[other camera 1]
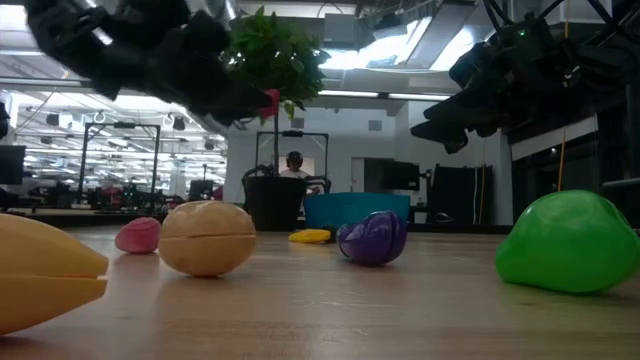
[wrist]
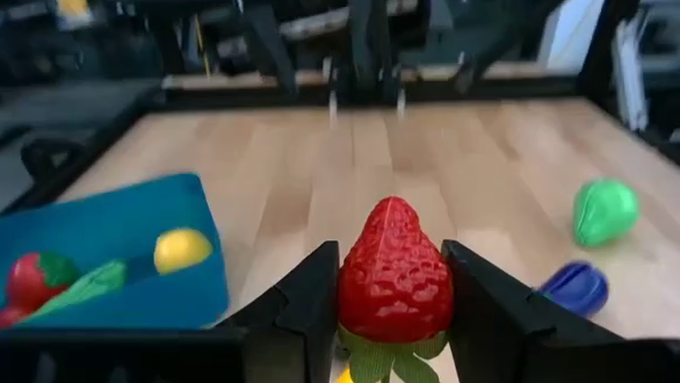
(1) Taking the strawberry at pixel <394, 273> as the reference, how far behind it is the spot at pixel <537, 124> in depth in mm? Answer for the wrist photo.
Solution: ~435 millimeters
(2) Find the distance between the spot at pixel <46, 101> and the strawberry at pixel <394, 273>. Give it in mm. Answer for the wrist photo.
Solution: ~3798 millimeters
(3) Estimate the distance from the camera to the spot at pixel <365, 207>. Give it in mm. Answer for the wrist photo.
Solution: ~385 millimeters
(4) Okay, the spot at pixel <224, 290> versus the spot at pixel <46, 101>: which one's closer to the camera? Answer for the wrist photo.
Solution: the spot at pixel <224, 290>
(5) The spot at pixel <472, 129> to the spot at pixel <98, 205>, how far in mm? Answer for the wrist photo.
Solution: ~446 millimeters
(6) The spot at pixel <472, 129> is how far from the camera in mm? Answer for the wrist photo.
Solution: ~517 millimeters
